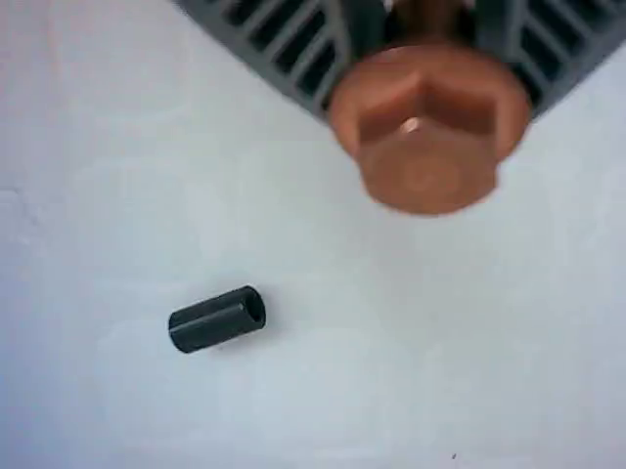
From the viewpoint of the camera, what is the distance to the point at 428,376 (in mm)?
340

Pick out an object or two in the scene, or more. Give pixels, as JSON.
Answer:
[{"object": "black sleeve", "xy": [218, 319]}]

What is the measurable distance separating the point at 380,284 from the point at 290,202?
9.4 centimetres

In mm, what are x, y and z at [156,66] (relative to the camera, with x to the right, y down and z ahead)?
(-112, -124, 341)

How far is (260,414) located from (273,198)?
15.6 centimetres

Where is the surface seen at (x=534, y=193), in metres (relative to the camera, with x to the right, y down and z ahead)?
(0.190, -0.029, 0.366)

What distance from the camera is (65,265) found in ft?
0.997

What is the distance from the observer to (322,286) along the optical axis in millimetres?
336

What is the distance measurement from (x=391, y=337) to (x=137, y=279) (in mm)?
191

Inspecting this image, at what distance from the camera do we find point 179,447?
29.7 centimetres

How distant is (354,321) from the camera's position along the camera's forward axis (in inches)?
13.23

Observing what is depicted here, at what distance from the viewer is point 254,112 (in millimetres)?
350

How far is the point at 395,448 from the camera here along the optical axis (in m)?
0.325

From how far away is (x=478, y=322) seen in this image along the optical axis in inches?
14.00

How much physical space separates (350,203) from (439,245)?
0.081 metres
